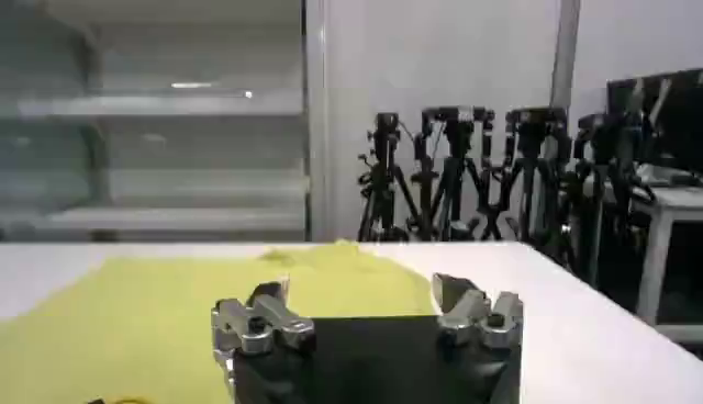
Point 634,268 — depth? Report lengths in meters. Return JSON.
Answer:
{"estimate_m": 1.257}
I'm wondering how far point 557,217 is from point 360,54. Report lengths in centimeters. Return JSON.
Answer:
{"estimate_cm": 103.6}
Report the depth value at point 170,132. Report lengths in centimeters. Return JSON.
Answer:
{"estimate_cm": 146.6}
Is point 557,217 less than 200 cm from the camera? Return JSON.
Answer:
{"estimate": true}
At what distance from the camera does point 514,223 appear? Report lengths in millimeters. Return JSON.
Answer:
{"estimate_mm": 1426}
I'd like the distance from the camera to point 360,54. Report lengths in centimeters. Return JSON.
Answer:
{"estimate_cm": 159.3}
